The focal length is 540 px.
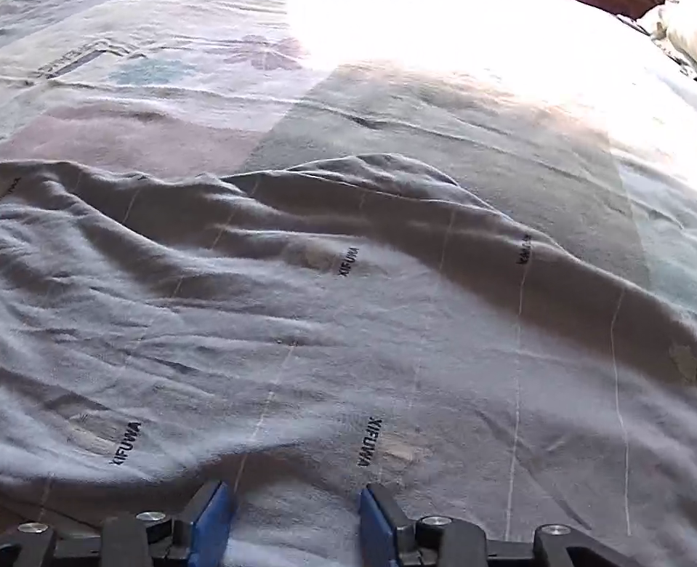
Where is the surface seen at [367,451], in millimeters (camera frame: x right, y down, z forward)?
(7, 55, 173)

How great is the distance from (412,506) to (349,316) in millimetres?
82

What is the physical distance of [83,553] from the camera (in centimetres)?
8.0

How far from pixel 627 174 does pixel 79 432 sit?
407 mm

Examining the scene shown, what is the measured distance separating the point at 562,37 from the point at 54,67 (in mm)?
690

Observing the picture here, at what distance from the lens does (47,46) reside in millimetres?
447

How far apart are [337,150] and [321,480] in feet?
0.70

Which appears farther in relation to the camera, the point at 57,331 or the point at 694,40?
the point at 694,40

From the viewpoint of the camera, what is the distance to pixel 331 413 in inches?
7.15

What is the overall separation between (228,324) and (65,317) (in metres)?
0.07

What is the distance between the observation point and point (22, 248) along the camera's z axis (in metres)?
0.22

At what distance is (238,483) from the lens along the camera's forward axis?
15.7 centimetres

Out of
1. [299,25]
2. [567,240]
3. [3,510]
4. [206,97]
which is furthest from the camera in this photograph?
[299,25]

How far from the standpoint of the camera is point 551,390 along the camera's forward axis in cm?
20.4

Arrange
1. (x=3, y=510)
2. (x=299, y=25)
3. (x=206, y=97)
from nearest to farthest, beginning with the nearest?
(x=3, y=510) → (x=206, y=97) → (x=299, y=25)

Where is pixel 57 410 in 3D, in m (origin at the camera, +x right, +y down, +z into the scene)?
(-0.101, 0.041, 0.164)

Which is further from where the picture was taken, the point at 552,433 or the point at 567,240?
the point at 567,240

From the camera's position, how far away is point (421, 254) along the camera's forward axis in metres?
0.25

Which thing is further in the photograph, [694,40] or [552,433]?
[694,40]

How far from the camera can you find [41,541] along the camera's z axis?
0.245 ft

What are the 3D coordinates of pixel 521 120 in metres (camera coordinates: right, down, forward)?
(0.142, -0.136, 0.415)

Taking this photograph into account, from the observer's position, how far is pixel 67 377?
0.17 meters

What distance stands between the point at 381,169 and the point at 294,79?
17.7 centimetres
